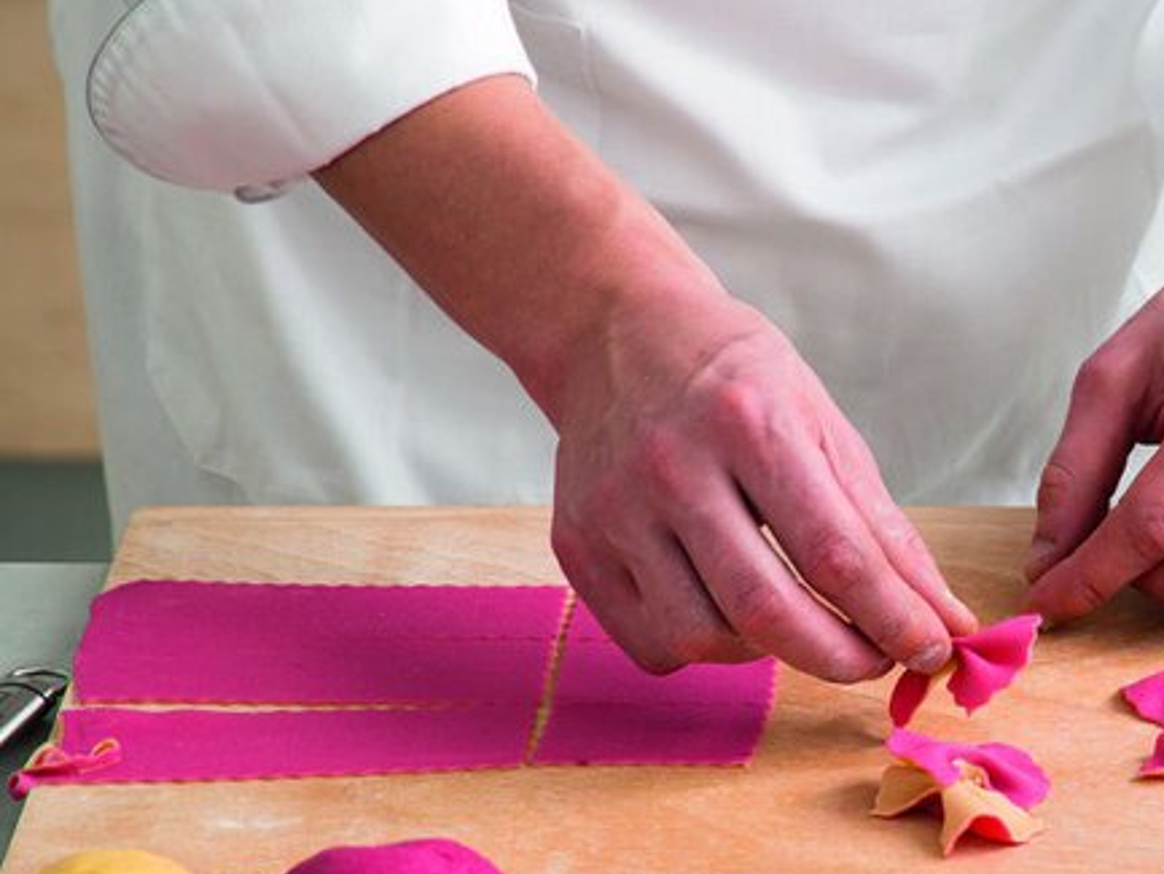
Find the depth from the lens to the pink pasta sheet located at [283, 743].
approximately 4.4ft
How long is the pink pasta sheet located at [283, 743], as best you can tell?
approximately 0.6ft
